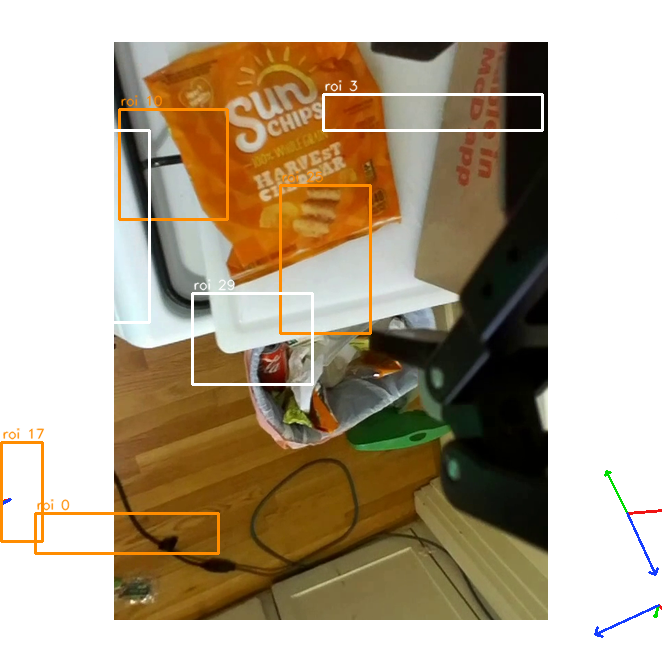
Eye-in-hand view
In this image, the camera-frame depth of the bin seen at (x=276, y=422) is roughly 922 millimeters.
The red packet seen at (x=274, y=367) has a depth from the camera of 944 millimeters.
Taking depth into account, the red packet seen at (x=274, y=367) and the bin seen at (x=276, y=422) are 99 millimeters apart.
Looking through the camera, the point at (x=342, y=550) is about 1772 millimeters away.
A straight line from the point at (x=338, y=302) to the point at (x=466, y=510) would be 298 millimeters long.
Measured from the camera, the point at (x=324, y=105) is 320 millimeters away.
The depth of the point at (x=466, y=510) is 107 millimeters.
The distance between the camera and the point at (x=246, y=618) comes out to 1607 millimeters.
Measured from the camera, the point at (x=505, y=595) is 1350 millimeters away.
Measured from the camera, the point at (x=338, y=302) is 397 millimeters away.
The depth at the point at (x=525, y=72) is 86 millimeters.
